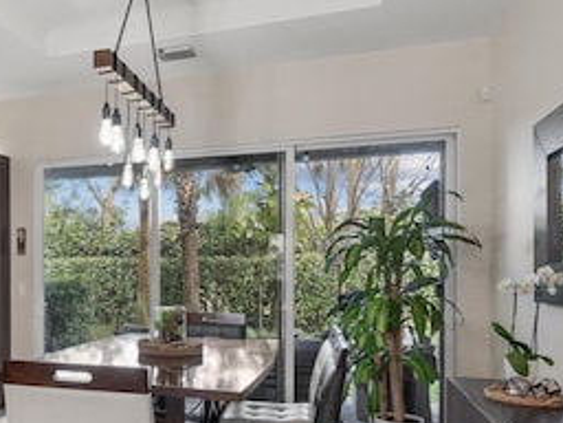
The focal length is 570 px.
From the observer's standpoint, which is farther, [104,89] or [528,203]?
[104,89]

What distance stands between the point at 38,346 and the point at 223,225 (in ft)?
6.63

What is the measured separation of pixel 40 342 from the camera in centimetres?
484

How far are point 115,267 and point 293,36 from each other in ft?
7.62

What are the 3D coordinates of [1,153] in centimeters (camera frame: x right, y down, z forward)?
(-266, -58, 507)

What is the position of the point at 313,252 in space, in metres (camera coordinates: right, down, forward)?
(0.18, 0.33, 4.69)

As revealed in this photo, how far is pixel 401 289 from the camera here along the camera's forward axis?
4.06 m

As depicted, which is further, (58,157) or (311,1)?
(58,157)

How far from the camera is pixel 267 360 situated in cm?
261

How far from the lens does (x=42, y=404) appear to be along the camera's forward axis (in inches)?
59.9

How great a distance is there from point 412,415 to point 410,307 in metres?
0.89

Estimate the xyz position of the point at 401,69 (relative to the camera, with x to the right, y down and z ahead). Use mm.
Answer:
(759, -993, 4707)

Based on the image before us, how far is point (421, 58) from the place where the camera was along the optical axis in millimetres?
4703

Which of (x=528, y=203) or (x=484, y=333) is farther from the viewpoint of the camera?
(x=484, y=333)

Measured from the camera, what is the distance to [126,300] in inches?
192

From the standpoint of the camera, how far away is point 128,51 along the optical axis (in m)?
4.29

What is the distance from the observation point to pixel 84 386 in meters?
1.50

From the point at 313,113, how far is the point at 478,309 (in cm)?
182

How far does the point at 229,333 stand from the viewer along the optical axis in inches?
146

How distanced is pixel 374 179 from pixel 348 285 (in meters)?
0.85

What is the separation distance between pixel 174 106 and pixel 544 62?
2596 mm
